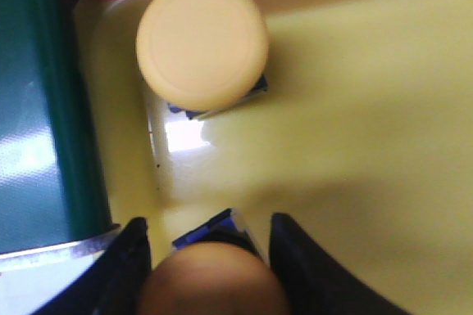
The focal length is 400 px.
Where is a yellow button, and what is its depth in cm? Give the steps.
Location: (202, 40)
Edges: (136, 44), (267, 44)
Apparent size = 267 - 136 = 131 px
Actual size ≈ 3.9 cm
Distance = focal length × actual size / apparent size = 400 × 3.9 / 131 = 11.9 cm
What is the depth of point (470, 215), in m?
0.186
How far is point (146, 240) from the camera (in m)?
0.101
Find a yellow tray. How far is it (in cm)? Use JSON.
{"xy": [355, 145], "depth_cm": 19.0}
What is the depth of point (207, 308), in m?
0.085
